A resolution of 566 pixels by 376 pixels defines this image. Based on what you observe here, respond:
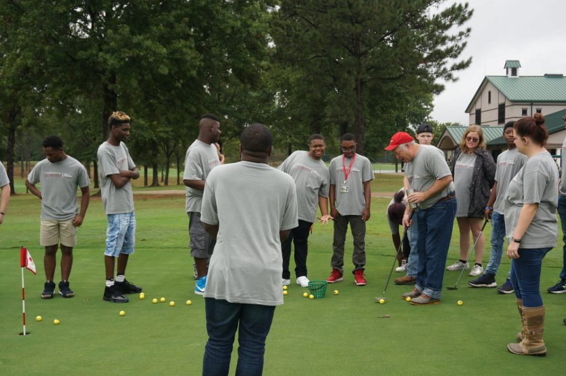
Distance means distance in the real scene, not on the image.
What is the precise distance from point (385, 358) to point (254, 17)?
24.6m

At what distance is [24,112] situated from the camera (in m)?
29.6

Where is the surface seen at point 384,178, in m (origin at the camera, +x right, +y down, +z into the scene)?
(9.65, -0.86, 50.55)

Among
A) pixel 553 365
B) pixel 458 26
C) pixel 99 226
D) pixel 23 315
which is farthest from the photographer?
pixel 458 26

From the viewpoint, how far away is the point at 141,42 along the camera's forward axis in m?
22.5

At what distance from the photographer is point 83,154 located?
4104 centimetres

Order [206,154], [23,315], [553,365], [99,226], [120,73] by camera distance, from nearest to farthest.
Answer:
[553,365] < [23,315] < [206,154] < [99,226] < [120,73]

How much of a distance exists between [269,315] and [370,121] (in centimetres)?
4341

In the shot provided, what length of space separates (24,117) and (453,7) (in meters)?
24.4

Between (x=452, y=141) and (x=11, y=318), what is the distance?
4155cm

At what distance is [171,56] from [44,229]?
17.7 meters

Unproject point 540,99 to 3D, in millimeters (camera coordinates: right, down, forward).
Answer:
(21994, -7541, 45260)

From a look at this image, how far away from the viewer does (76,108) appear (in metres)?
30.6

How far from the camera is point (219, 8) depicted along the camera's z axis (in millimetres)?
24777

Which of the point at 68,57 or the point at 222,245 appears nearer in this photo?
the point at 222,245

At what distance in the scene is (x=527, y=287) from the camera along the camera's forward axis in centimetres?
442

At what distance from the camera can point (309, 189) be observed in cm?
737

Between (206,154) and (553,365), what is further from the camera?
(206,154)

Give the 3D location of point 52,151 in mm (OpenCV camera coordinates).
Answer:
(-2780, -437, 6516)

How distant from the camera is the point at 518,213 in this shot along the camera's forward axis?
450cm

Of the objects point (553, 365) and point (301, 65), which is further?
point (301, 65)

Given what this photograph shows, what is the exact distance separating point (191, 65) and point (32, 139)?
2280 inches

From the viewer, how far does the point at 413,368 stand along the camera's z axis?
408cm
